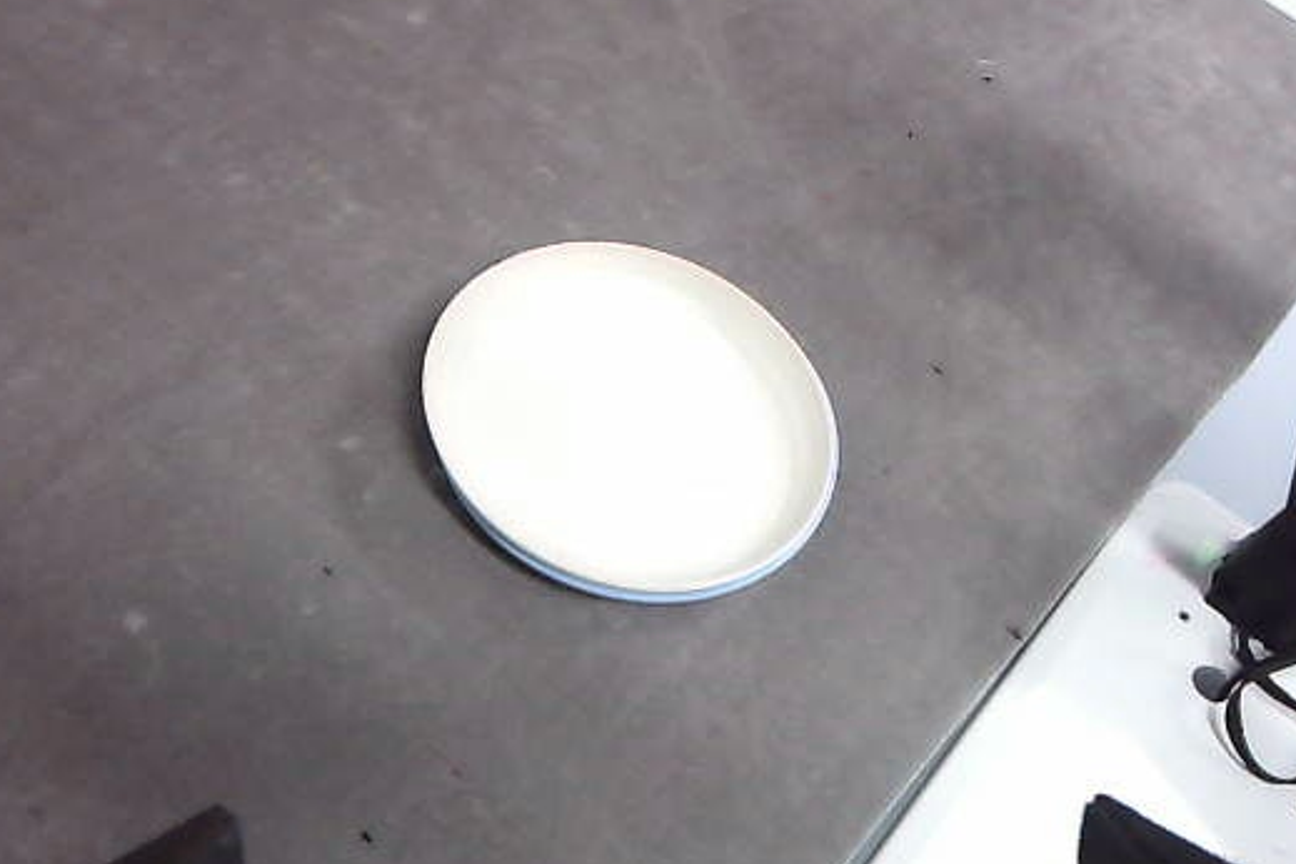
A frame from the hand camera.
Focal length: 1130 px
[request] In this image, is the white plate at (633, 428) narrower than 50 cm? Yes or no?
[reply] yes
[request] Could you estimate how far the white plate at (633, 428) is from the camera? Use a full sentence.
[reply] The camera sees the white plate at (633, 428) at a depth of 0.567 m.
